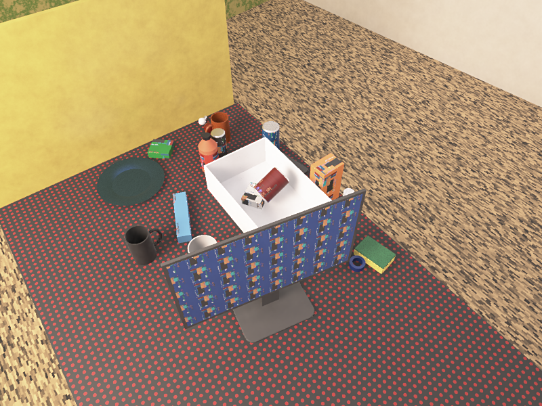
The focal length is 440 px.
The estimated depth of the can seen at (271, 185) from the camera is 1.46 m.
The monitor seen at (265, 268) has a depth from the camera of 1.12 m.
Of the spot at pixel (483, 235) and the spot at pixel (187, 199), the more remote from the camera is the spot at pixel (483, 235).
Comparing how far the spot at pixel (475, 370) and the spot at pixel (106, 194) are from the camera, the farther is the spot at pixel (106, 194).
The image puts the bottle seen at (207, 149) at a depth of 1.57 m.
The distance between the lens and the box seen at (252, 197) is 1.53 m.
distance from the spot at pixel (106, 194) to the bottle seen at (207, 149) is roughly 0.40 m
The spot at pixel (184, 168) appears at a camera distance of 1.68 m.
